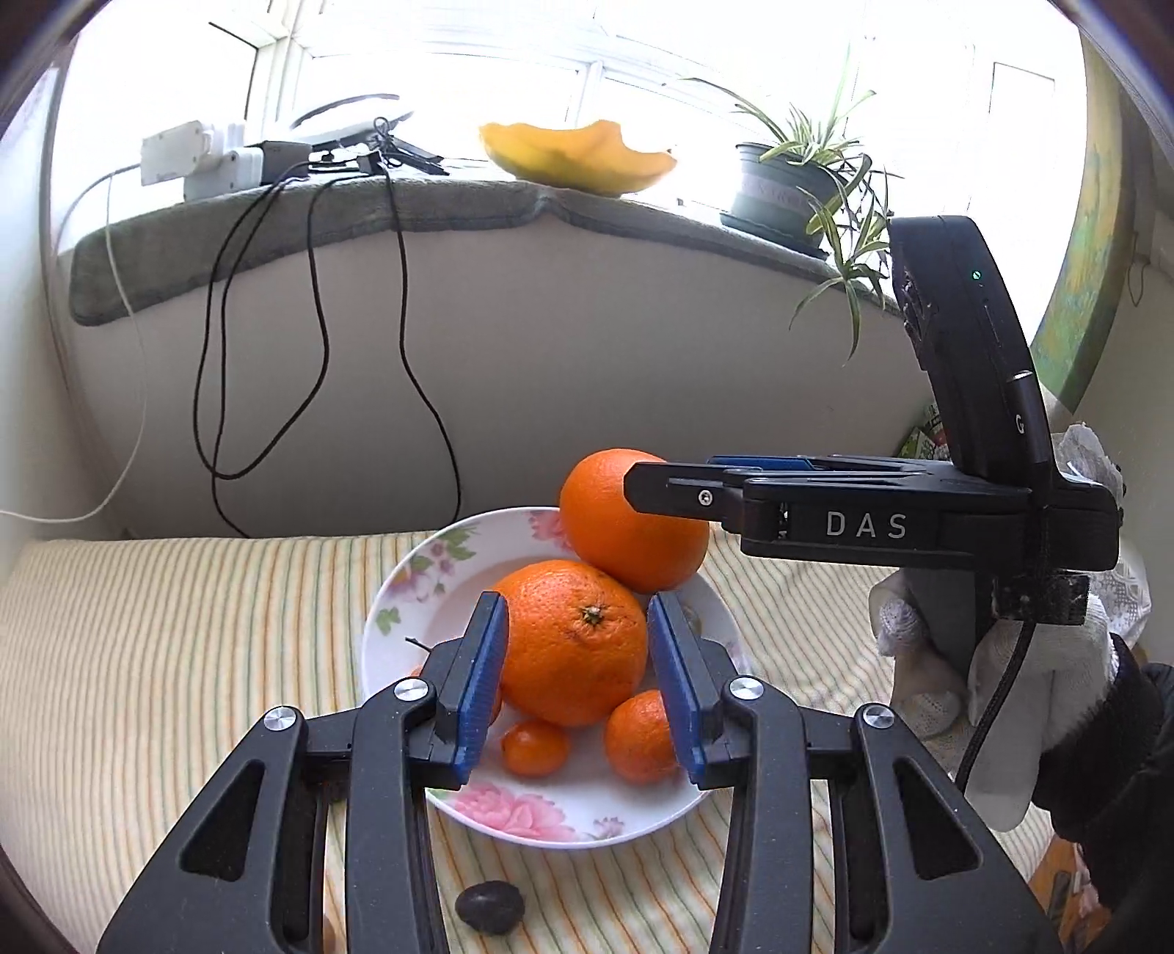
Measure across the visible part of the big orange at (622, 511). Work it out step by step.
Physical size ≈ 7.4 cm
Endpoints: (585, 458), (675, 586)
Size in the image = sqrt((675 - 585)^2 + (586 - 458)^2) = 156 px
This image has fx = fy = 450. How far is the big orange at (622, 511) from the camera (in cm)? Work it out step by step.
Distance = focal length * physical size / size in the image = 450 * 7.4 / 156 = 21.3 cm
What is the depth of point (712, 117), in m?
0.862
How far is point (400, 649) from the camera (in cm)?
18.0
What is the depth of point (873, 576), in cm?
30.8
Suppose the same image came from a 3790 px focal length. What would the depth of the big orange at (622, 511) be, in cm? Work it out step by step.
Distance = focal length * physical size / size in the image = 3790 * 7.4 / 156 = 179.8 cm
